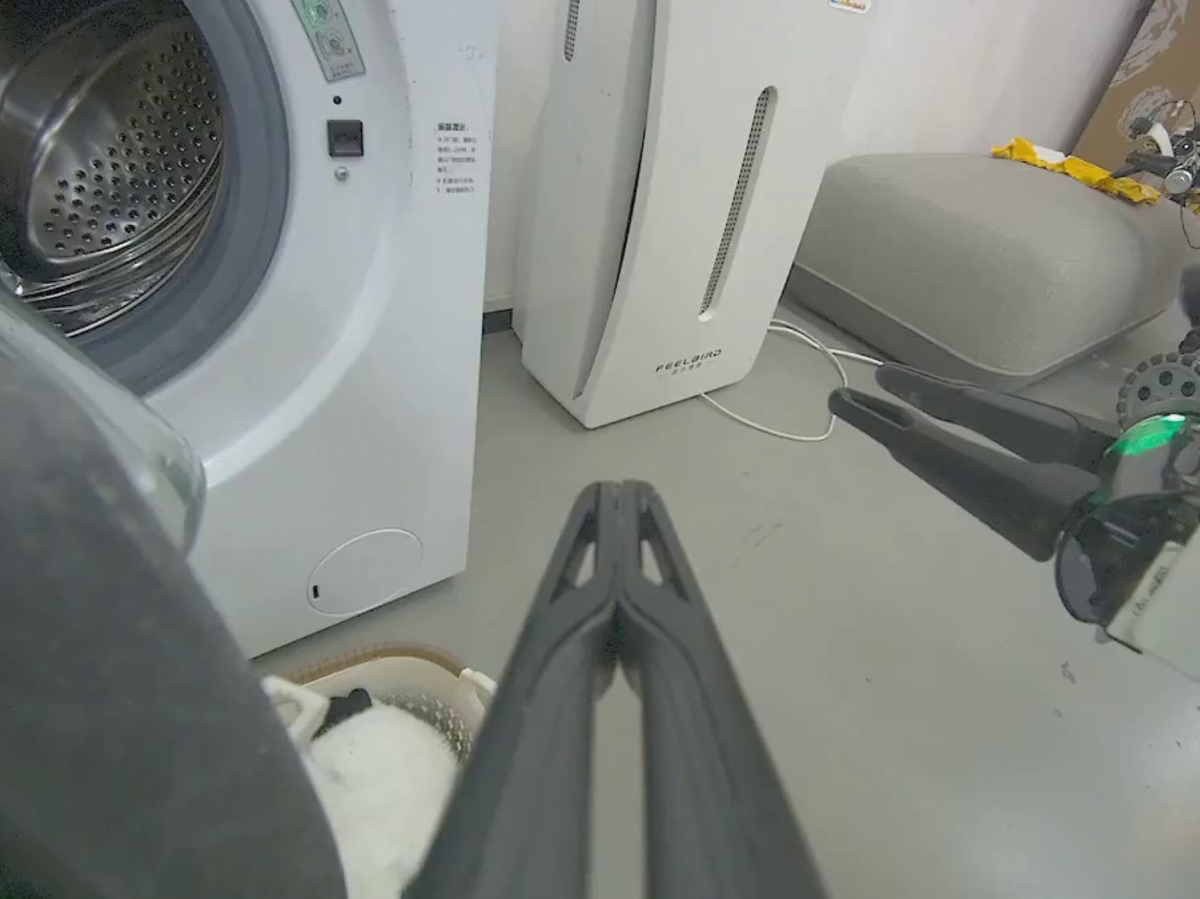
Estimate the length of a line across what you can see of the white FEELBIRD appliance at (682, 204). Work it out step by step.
Real span: about 39.6 cm
Edge pixels: (536, 177), (803, 227)
Apparent span = sqrt((803 - 536)^2 + (227 - 177)^2) = 272 px
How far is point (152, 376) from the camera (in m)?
0.422
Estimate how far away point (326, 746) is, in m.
0.449
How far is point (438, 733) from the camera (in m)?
0.506
